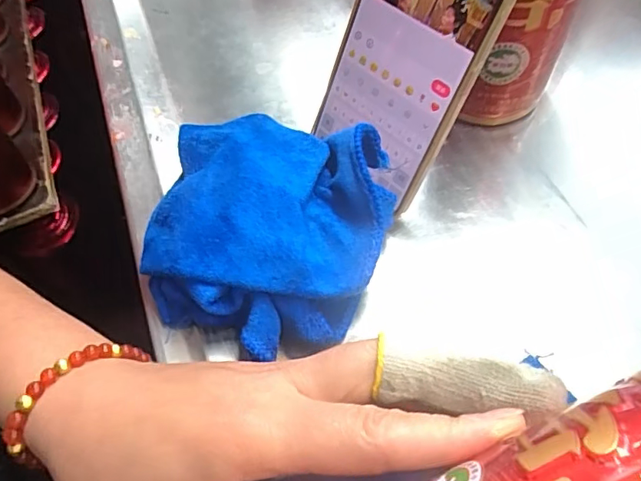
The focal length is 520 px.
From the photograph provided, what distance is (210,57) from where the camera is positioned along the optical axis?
38.8 cm

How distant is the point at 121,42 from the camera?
397 millimetres

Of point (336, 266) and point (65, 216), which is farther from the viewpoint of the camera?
point (65, 216)

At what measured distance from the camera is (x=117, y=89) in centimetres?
36.6

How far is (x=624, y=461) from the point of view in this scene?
0.374 feet

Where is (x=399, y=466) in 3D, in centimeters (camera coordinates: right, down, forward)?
(2.4, 6.7, 15.5)

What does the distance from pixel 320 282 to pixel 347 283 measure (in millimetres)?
13

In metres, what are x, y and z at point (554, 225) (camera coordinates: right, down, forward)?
(0.131, -0.008, 0.287)

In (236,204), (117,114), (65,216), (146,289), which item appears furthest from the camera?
(65,216)

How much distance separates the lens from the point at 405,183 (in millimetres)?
275

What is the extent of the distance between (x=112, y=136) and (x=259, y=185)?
144 mm

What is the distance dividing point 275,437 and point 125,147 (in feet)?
0.799

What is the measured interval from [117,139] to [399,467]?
0.277m

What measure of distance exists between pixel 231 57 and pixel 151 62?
0.195ft

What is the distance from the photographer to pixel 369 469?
155mm

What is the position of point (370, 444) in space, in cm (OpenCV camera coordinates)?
(1.5, 6.0, 15.3)

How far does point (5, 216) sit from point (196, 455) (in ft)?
1.558

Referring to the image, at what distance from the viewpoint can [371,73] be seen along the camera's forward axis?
27.3 cm

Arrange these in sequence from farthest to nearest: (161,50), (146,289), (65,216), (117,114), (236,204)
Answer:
1. (65,216)
2. (161,50)
3. (117,114)
4. (146,289)
5. (236,204)

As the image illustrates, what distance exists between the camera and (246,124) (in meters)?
0.299

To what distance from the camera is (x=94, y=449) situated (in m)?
0.171

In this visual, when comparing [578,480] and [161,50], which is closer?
[578,480]

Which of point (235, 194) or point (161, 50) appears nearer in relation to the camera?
point (235, 194)
